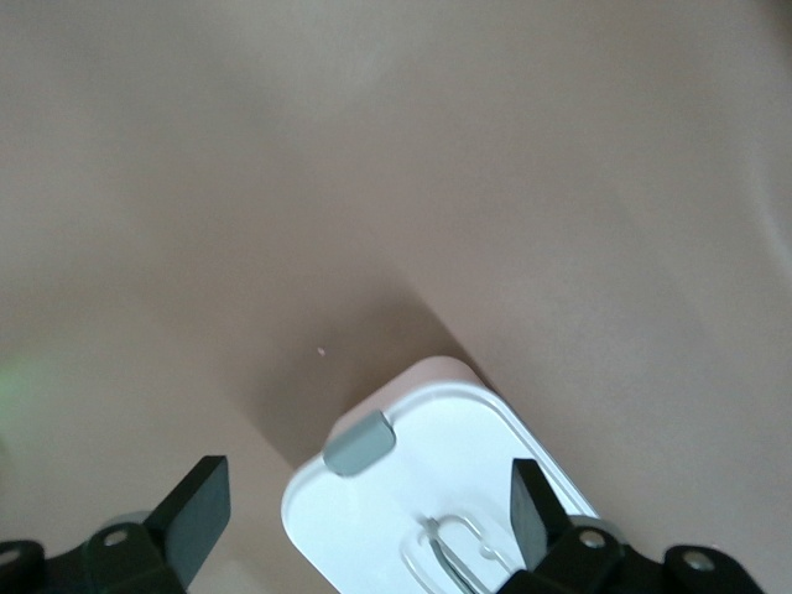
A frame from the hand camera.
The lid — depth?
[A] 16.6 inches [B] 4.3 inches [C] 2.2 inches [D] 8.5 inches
A
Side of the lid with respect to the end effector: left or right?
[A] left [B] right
B
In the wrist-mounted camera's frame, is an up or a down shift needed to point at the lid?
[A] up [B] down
B
